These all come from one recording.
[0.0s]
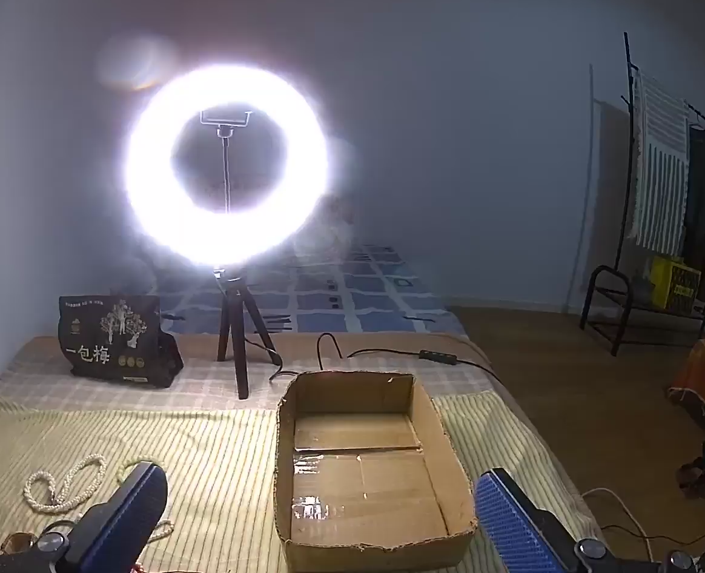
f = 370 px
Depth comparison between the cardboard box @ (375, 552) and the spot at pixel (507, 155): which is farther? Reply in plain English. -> The spot at pixel (507, 155), I'd say.
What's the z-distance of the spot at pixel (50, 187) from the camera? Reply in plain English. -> It's about 68.9 cm away.
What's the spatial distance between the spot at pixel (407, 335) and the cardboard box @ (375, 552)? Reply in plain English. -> Approximately 55.9 cm.
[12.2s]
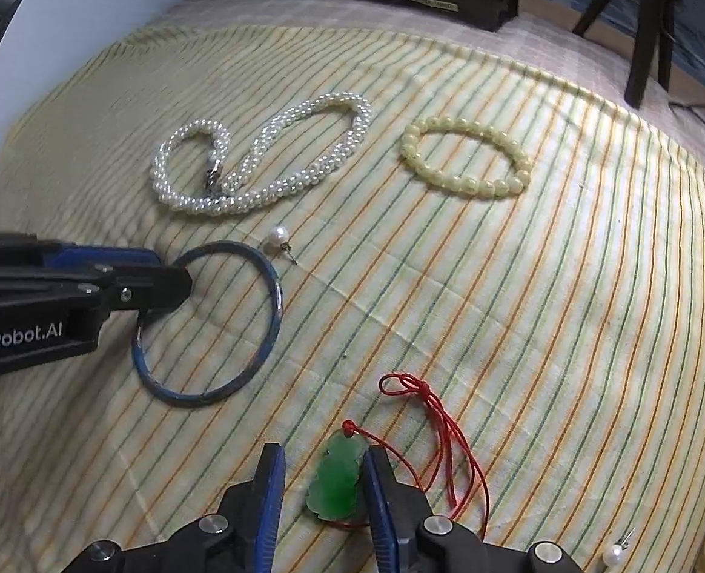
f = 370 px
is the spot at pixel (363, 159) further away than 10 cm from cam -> yep
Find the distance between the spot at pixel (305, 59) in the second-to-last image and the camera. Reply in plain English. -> 154.7 cm from the camera.
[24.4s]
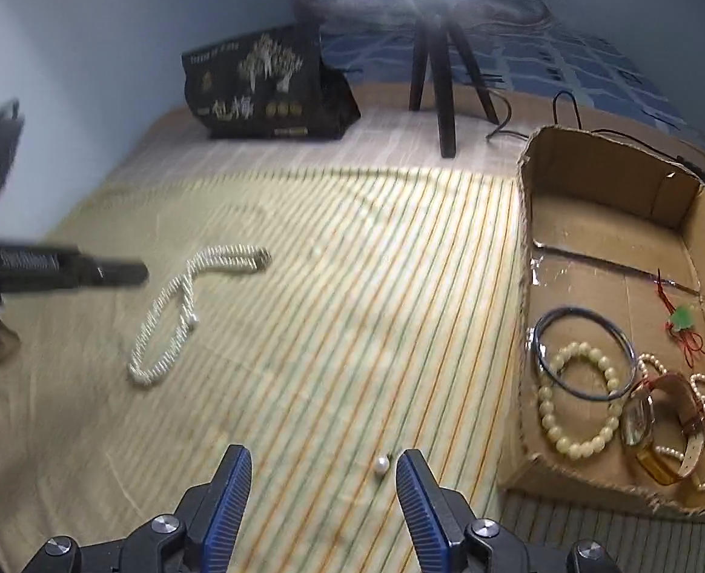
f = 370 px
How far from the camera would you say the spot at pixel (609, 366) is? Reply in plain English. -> Around 17.8 cm.
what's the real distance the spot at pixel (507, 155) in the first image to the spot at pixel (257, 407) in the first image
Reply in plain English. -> roughly 182.8 cm
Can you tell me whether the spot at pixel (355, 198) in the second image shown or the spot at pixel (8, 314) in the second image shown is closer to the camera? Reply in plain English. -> The spot at pixel (8, 314) in the second image shown, I think.
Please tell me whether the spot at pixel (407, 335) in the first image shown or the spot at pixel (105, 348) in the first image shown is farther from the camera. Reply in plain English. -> I think the spot at pixel (407, 335) in the first image shown.
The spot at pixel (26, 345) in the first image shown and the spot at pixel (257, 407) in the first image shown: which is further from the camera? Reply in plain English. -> The more distant is the spot at pixel (26, 345) in the first image shown.
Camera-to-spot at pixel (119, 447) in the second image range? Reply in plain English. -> I'd say 12.0 cm.
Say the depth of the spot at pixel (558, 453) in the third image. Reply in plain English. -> It's roughly 15.8 cm from the lens.
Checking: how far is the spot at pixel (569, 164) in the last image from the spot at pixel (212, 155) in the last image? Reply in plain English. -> About 42.0 cm, straight-line.
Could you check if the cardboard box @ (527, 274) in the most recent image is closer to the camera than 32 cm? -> yep
